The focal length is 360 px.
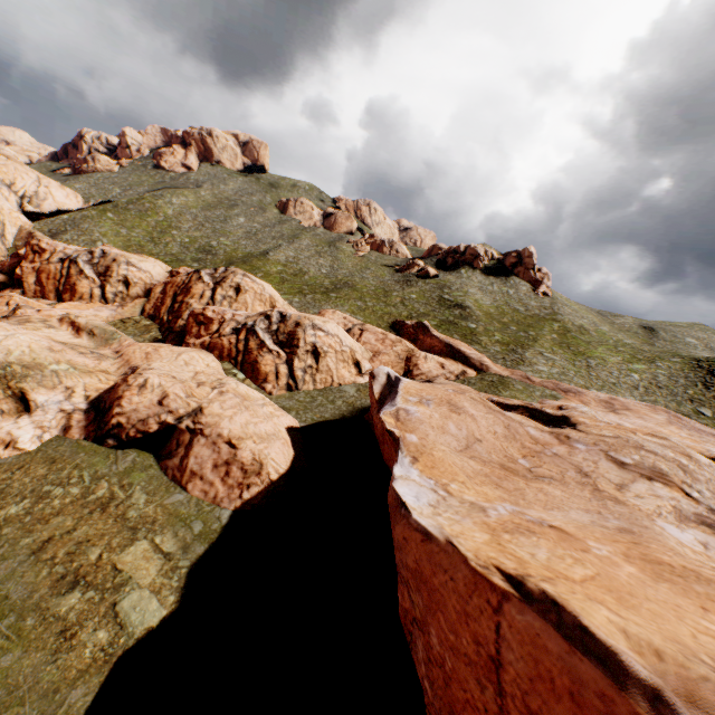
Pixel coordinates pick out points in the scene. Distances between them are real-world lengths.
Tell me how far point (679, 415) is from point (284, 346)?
124ft

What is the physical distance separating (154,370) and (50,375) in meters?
6.33

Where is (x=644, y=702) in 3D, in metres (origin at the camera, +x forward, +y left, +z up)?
(5.76, -4.62, -5.55)

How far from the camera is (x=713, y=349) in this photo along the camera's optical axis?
210 feet

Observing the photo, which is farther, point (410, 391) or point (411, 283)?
point (411, 283)

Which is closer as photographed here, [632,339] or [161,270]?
[161,270]

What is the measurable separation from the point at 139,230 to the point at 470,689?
284 ft

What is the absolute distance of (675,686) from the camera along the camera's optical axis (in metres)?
5.84

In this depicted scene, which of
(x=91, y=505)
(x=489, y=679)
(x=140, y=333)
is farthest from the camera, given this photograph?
(x=140, y=333)

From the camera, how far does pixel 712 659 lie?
21.0ft

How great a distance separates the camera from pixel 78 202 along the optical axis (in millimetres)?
76000

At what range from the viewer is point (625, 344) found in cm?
5353

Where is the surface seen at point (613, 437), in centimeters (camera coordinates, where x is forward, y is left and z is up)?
(1928, -1383, -431)

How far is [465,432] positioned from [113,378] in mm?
25929

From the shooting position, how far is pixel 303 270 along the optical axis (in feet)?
234

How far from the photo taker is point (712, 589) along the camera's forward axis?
29.2 ft

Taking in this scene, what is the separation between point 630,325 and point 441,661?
283 ft

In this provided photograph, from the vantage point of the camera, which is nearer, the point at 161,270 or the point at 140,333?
the point at 140,333

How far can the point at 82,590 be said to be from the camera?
15.1m

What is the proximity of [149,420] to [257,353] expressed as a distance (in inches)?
464

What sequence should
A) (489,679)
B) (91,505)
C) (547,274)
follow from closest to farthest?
(489,679), (91,505), (547,274)

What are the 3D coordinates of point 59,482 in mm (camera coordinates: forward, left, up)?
(20047, 16695, -6985)

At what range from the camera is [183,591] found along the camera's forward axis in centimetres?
1545
